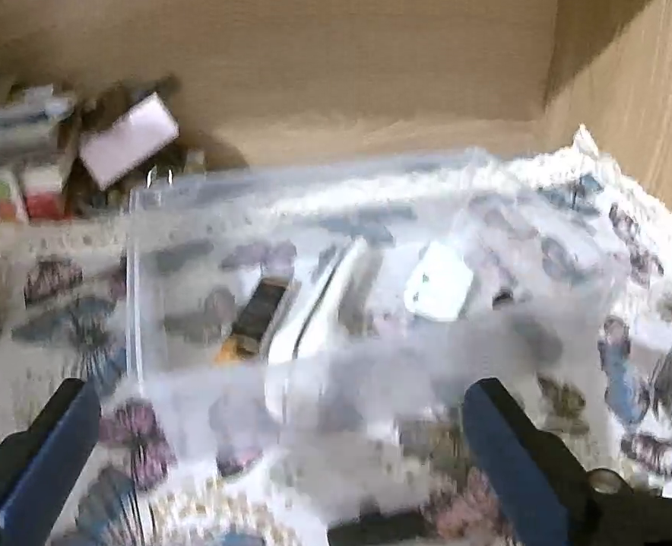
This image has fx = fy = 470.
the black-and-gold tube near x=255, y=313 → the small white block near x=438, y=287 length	4.4 inches
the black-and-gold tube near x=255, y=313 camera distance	10.9 inches
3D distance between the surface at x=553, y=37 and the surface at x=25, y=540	23.8 inches
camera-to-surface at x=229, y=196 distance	11.8 inches
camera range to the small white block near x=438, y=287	11.1 inches
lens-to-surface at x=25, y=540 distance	2.3 inches
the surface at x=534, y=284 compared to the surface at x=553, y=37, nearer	the surface at x=534, y=284
